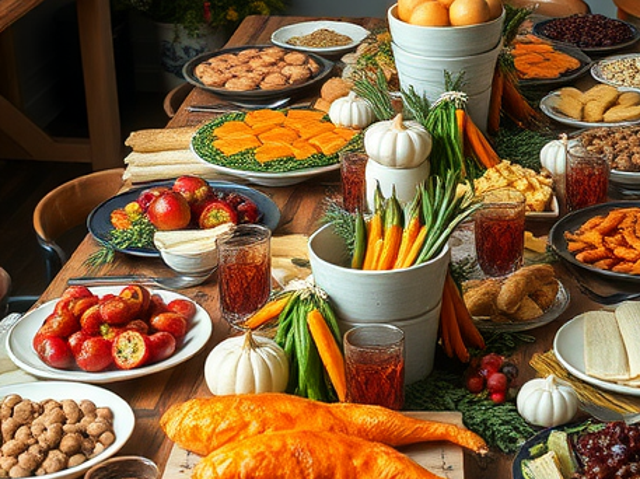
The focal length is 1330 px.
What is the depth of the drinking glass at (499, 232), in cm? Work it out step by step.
Opposite edges: (499, 188), (499, 277)
Physical size ≈ 14.9 cm
Size in the image = 277 − 188 = 89 px
Distance = focal length × physical size / size in the image = 1330 × 14.9 / 89 = 222.7 cm
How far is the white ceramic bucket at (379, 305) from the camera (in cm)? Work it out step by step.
Opposite edges: (322, 226), (427, 375)
Physical size ≈ 25.7 cm
Size in the image = √((427 − 322)² + (375 − 226)²) = 182 px
Distance = focal length × physical size / size in the image = 1330 × 25.7 / 182 = 187.8 cm
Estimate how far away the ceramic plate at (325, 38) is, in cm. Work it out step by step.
Opposite edges: (272, 34), (365, 39)
Physical size ≈ 25.1 cm
Size in the image = √((365 − 272)² + (39 − 34)²) = 93 px
Distance = focal length × physical size / size in the image = 1330 × 25.1 / 93 = 359.0 cm
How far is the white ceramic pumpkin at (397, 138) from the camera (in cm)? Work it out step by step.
Opposite edges: (363, 141), (431, 141)
Physical size ≈ 10.4 cm
Size in the image = 431 − 363 = 68 px
Distance = focal length × physical size / size in the image = 1330 × 10.4 / 68 = 203.4 cm
